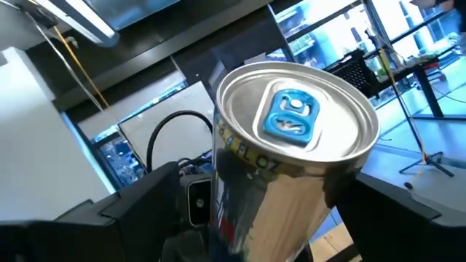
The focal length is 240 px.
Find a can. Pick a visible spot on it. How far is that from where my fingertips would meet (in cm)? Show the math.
Where the fingertips would meet: at (260, 170), depth ≈ 10.9 cm
Can: at (296, 127), depth ≈ 7.7 cm
Ahead = object depth - fingertip depth = 7.7 - 10.9 = -3.2 cm
Right of the fingertips ≈ 0.9 cm
Down from the fingertips ≈ -1.9 cm
Distance = sqrt(ahead^2 + right^2 + down^2) = sqrt((-3.2)^2 + 0.9^2 + (-1.9)^2) = 3.8 cm
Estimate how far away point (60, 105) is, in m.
3.078
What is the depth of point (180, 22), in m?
3.109
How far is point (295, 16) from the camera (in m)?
3.336
